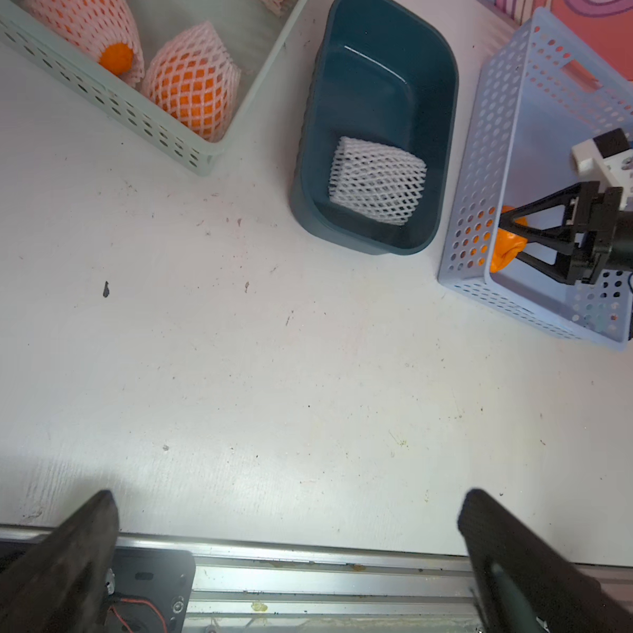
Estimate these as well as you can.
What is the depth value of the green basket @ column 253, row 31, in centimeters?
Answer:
37.6 cm.
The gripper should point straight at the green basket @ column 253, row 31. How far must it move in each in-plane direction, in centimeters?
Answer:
3.7 cm left, 16.6 cm up.
